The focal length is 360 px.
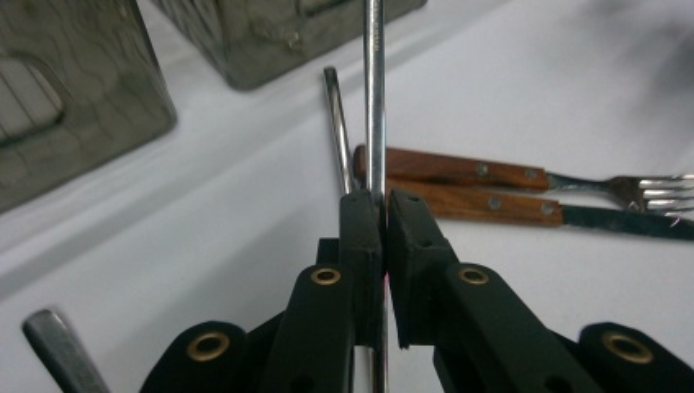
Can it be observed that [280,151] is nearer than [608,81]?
Yes

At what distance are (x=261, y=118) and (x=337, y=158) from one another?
0.043 metres

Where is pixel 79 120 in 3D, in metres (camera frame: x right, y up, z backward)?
(-0.096, 0.027, -0.126)

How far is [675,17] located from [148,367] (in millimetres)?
429

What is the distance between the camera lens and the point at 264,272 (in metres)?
0.145

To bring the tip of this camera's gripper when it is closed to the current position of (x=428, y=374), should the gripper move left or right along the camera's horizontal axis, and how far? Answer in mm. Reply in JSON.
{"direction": "right", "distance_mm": 22}

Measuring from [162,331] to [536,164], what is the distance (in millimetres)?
196

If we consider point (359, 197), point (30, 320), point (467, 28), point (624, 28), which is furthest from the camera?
point (624, 28)

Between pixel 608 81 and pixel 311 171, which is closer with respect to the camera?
pixel 311 171

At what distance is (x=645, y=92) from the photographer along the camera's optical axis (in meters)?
0.241

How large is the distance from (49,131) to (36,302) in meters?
0.061

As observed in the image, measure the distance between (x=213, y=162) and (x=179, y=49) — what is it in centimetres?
7.2

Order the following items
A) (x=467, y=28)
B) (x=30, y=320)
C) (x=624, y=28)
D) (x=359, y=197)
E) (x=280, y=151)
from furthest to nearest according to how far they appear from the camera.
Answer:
(x=624, y=28) → (x=467, y=28) → (x=280, y=151) → (x=30, y=320) → (x=359, y=197)

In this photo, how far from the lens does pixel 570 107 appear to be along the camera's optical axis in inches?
8.71

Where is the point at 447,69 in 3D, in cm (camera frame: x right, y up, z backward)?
(6.1, 7.7, -21.6)

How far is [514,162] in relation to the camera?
193 millimetres

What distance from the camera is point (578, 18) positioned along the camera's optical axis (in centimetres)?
26.6

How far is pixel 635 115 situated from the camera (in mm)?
229

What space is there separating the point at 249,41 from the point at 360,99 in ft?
0.213

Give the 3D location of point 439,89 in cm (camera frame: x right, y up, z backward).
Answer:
(5.4, 6.3, -20.8)

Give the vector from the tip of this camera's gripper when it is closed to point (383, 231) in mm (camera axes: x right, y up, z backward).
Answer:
(1, -2, 14)

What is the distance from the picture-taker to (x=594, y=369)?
54mm

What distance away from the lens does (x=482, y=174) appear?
0.563 ft

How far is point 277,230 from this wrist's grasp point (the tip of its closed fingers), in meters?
0.057

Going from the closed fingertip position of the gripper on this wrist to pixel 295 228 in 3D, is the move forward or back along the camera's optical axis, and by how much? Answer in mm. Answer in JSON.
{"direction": "forward", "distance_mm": 42}

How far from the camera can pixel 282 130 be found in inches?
6.94
